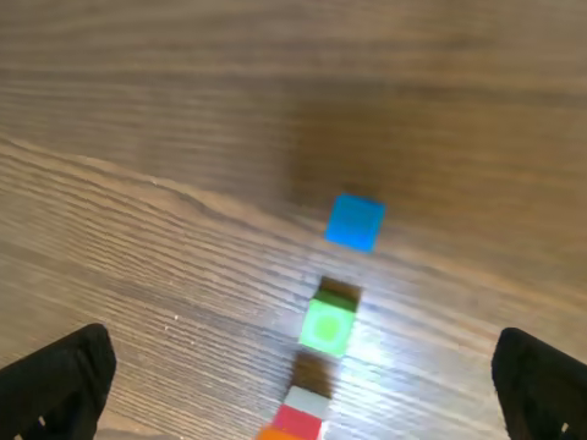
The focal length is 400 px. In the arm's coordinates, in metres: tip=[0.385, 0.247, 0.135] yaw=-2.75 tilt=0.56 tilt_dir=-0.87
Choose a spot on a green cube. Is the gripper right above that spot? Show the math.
Green cube: at (330, 317)
Spot straight below the gripper: (347, 283)
Gap right in the picture: about -0.007 m
Gap up in the picture: about -0.017 m
Picture right, in the arm's axes = (cos(yaw), sin(yaw)) = (cos(-2.75), sin(-2.75)) = (-0.924, -0.382)
Picture up, in the arm's axes = (-sin(yaw), cos(yaw)) = (0.382, -0.924)
Move = gap right * picture right + gap up * picture up = -0.007 * (-0.924, -0.382) + (-0.017) * (0.382, -0.924) = (0.000, 0.018) m
Target = tip + move = (0.385, 0.247) + (0.000, 0.018) = (0.385, 0.265) m
Length of the move = sqrt(0.000^2 + 0.018^2) = 0.018 m
Lined up (within 0.02 m)? 0.018 < 0.02, so yes
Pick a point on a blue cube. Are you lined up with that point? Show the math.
Blue cube: at (357, 213)
Spot straight below the gripper: (347, 283)
Gap right in the picture: about 0.006 m
Gap up in the picture: about 0.042 m
Picture right, in the arm's axes = (cos(yaw), sin(yaw)) = (cos(-2.75), sin(-2.75)) = (-0.924, -0.382)
Picture up, in the arm's axes = (-sin(yaw), cos(yaw)) = (0.382, -0.924)
Move = gap right * picture right + gap up * picture up = 0.006 * (-0.924, -0.382) + 0.042 * (0.382, -0.924) = (0.011, -0.041) m
Target = tip + move = (0.385, 0.247) + (0.011, -0.041) = (0.396, 0.206) m
Length of the move = sqrt(0.011^2 + (-0.041)^2) = 0.042 m
Lined up (within 0.02 m)? 0.042 >= 0.02, so no
